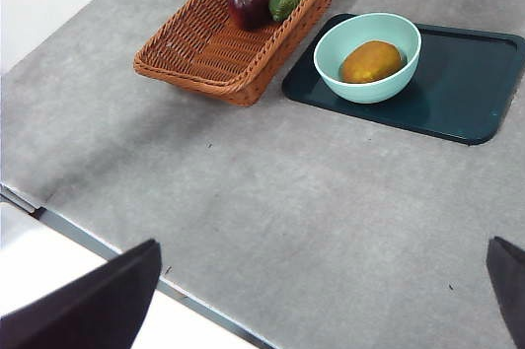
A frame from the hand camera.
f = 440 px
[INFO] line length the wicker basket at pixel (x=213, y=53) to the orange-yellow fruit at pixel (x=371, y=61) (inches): 10.1
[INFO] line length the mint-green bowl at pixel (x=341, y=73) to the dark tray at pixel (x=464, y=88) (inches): 5.5
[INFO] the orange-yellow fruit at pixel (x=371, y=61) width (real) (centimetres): 7.1
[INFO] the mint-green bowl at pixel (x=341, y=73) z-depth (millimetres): 521
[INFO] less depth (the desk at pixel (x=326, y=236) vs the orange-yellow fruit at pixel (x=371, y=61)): desk
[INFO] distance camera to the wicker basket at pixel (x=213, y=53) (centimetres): 63.6
